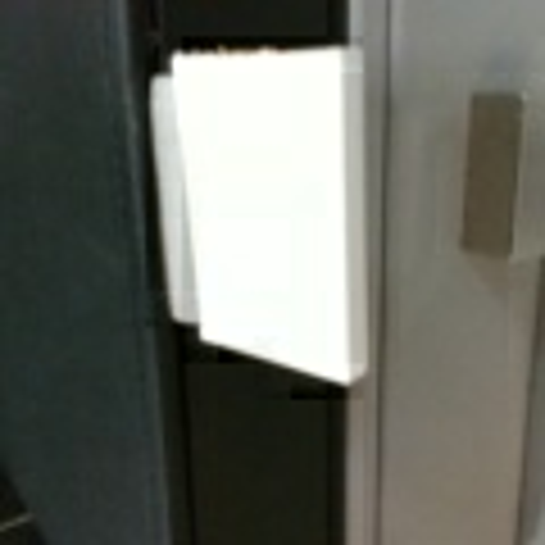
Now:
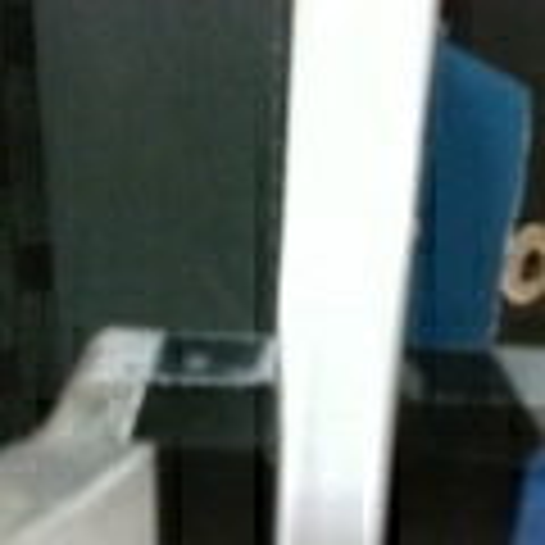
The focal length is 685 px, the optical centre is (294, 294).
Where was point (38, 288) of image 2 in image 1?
out of view
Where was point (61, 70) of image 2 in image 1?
out of view
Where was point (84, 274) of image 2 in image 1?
out of view
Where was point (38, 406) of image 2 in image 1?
out of view
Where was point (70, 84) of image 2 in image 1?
out of view
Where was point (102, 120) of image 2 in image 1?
out of view
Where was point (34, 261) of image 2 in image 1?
out of view
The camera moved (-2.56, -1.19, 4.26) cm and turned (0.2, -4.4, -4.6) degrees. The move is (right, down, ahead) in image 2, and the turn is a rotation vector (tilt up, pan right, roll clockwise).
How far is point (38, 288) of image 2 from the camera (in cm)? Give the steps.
Match in image 1: out of view, so can't triangulate
Depth ≈ 37.3 cm
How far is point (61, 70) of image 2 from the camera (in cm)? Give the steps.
Match in image 1: out of view, so can't triangulate
Depth ≈ 20.7 cm
